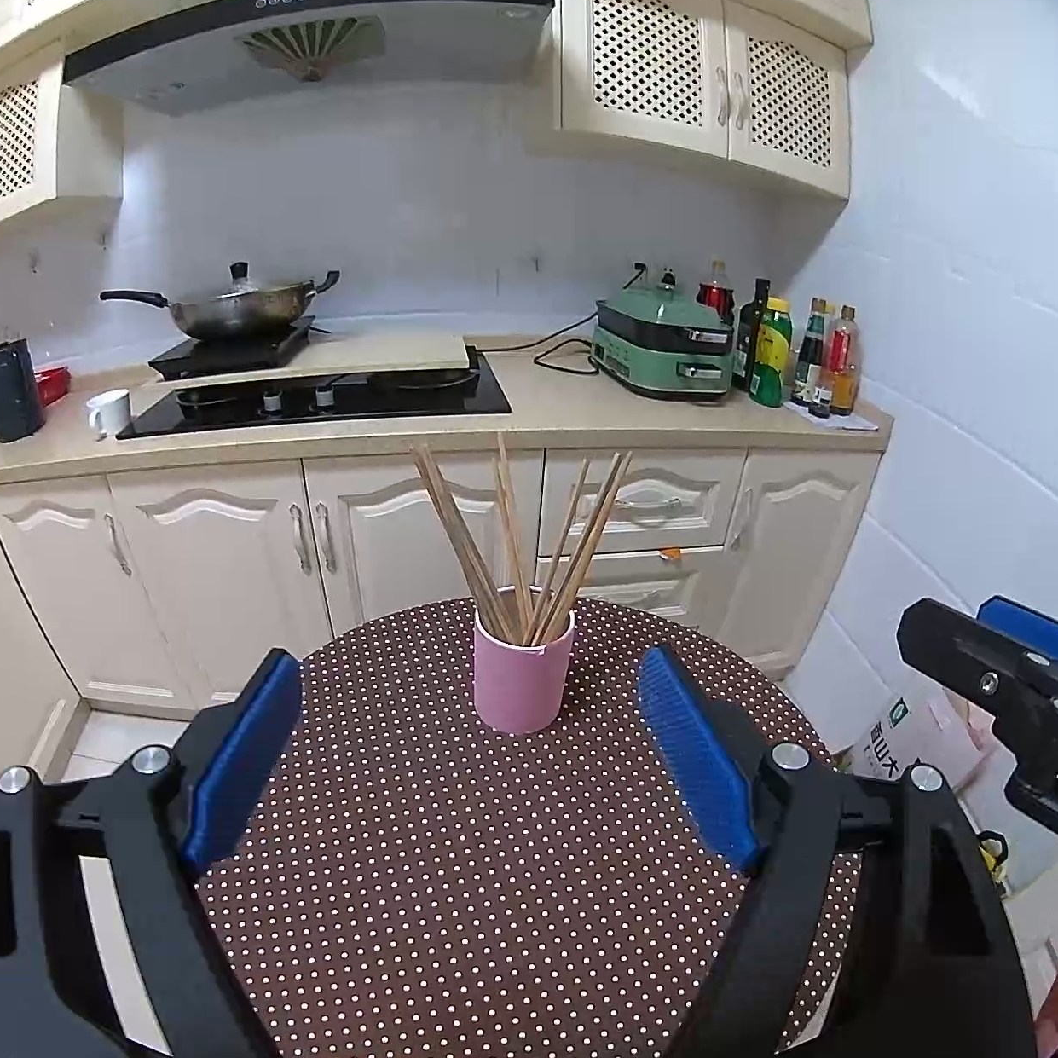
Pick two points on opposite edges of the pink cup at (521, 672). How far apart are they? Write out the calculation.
True size ≈ 7.6 cm
Edge pixels: (473, 672), (566, 673)
Apparent size = √((566 - 473)² + (673 - 672)²) = 93 px
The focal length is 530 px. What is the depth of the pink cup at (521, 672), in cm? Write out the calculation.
Distance = focal length · true size / apparent size = 530 · 7.6 / 93 = 43.3 cm
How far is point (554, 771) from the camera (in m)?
0.40
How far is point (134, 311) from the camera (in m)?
1.17
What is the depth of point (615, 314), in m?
1.02
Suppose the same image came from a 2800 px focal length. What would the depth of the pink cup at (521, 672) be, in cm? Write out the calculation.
Distance = focal length · true size / apparent size = 2800 · 7.6 / 93 = 228.8 cm
